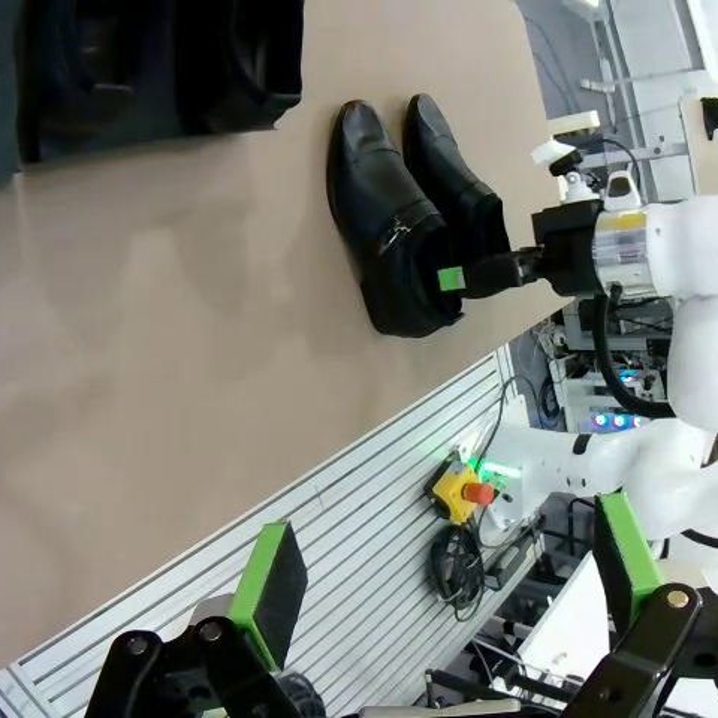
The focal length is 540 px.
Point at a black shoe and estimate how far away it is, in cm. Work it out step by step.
Position in the image: (395, 231)
Endpoints: (343, 235), (431, 202)
Apparent span = √((431 − 343)² + (235 − 202)²) = 94 px
Physical span ≈ 10.2 cm
Distance = focal length × physical span ÷ apparent span = 540 × 10.2 ÷ 94 = 58.6 cm
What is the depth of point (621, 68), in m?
3.36
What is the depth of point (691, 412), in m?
0.46
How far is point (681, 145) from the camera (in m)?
2.16
